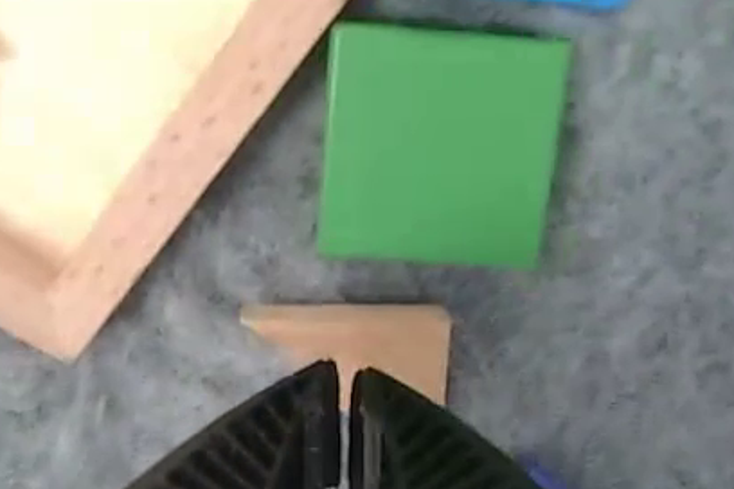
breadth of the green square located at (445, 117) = 3.5 centimetres
